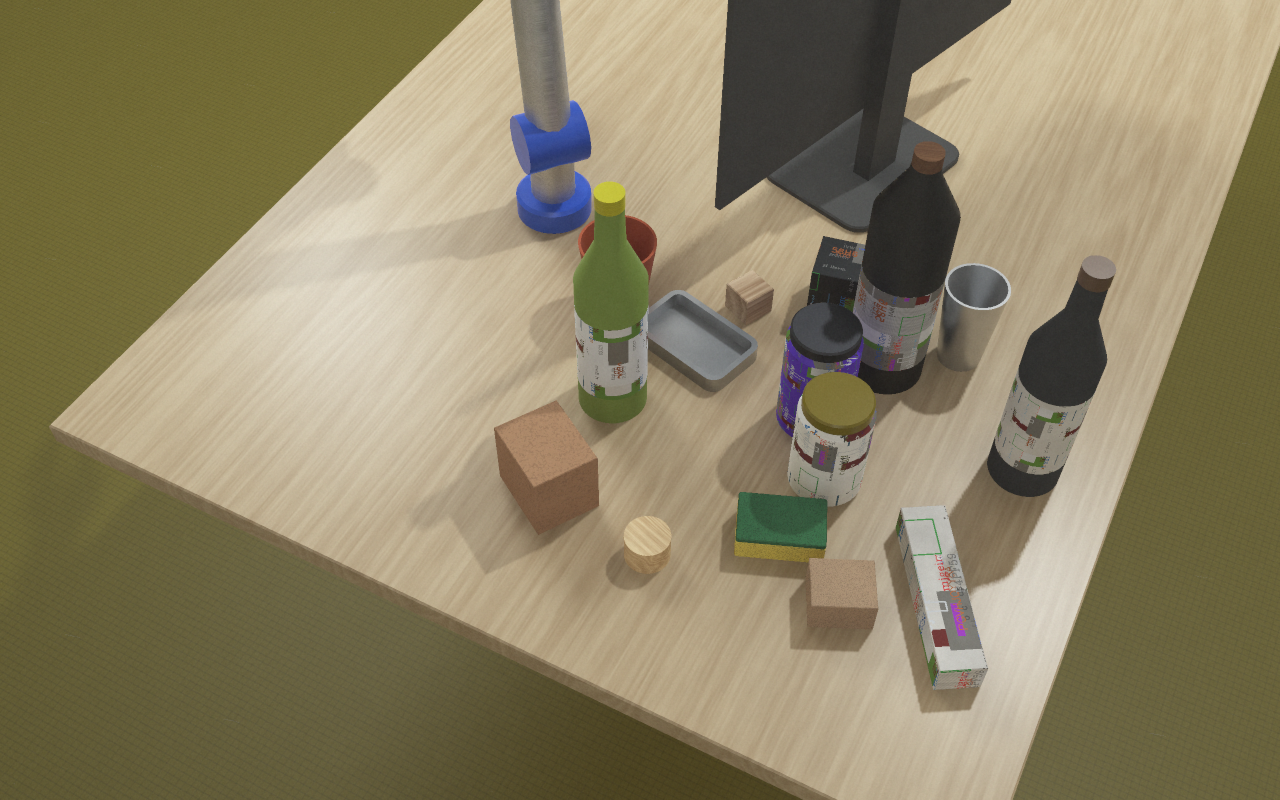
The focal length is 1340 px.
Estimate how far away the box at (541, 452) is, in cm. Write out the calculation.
True span ≈ 11.6 cm
Edges: (524, 415), (572, 517)
Apparent span = √((572 − 524)² + (517 − 415)²) = 113 px
Distance = focal length × true span ÷ apparent span = 1340 × 11.6 ÷ 113 = 137.6 cm
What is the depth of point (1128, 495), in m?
2.317
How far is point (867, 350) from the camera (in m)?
1.455
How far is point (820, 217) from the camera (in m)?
1.678
